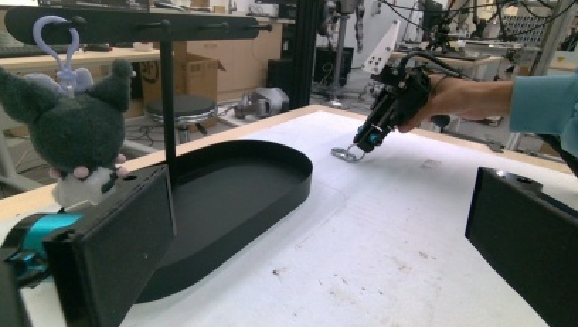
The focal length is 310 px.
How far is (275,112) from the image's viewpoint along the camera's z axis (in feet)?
8.098

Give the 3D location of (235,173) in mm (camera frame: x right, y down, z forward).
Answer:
(-72, 13, 418)

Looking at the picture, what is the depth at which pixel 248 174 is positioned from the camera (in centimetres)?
41.9

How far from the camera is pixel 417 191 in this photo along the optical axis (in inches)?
16.30

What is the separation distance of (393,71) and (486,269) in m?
0.272

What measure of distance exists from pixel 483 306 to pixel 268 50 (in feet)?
11.285

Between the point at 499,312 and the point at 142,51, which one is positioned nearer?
the point at 499,312

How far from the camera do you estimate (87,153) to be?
0.777ft

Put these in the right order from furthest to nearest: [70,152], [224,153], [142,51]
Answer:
[142,51], [224,153], [70,152]

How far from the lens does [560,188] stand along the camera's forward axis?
456 mm

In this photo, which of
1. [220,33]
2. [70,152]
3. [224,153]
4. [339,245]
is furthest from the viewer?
[224,153]

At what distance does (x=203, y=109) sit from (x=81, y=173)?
113.5cm

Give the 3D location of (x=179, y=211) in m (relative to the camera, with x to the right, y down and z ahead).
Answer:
(-0.119, 0.052, 0.332)

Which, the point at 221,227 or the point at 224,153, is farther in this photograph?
the point at 224,153

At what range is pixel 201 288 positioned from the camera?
0.243 metres

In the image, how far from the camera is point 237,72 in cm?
315.7

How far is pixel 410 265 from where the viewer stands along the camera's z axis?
0.931 ft

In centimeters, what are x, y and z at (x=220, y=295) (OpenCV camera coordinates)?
(-5.3, 10.2, 23.9)

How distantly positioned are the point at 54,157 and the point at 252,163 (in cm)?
25.2

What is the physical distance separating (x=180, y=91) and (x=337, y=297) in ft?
7.025

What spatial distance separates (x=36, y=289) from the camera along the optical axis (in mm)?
231

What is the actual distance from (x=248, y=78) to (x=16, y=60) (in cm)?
237.6

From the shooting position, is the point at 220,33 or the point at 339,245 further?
the point at 220,33
